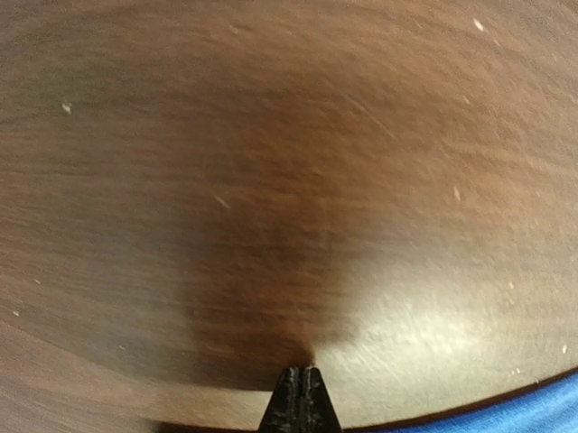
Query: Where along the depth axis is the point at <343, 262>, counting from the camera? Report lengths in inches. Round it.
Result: About 3 in.
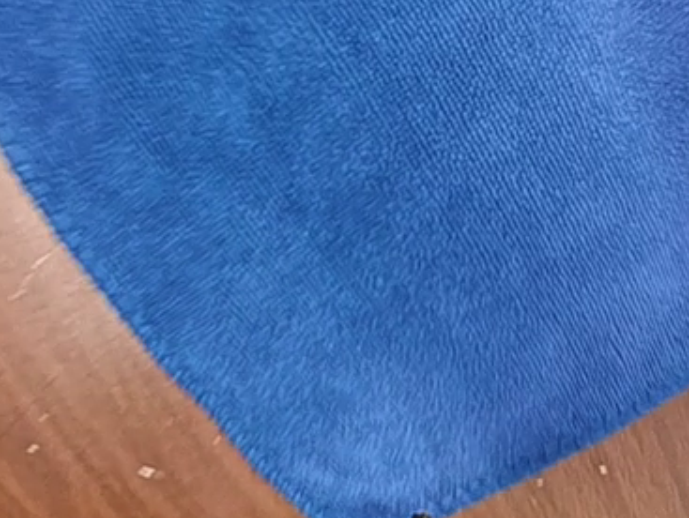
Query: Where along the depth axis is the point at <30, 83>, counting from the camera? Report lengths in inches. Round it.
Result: About 5 in.
